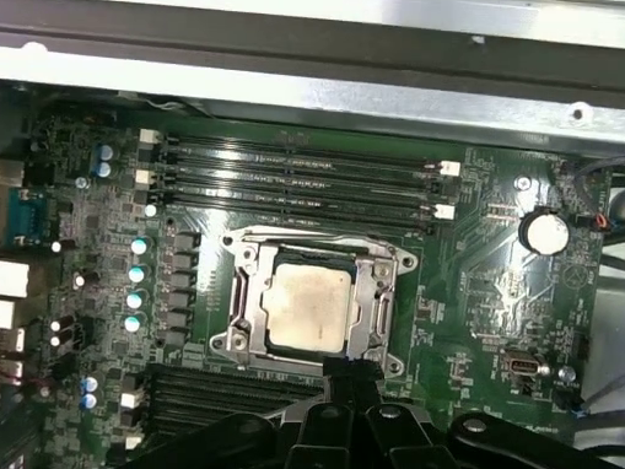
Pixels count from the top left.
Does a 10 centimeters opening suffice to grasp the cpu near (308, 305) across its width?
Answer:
yep
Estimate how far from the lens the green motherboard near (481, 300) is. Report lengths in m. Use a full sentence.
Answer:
In camera coordinates, the green motherboard near (481, 300) has a depth of 0.251 meters.
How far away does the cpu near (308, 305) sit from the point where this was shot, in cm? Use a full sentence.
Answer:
The cpu near (308, 305) lies at roughly 24.9 centimeters from the camera.
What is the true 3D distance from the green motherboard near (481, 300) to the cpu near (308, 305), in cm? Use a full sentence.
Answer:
The straight-line distance between the green motherboard near (481, 300) and the cpu near (308, 305) is 9.0 centimeters.
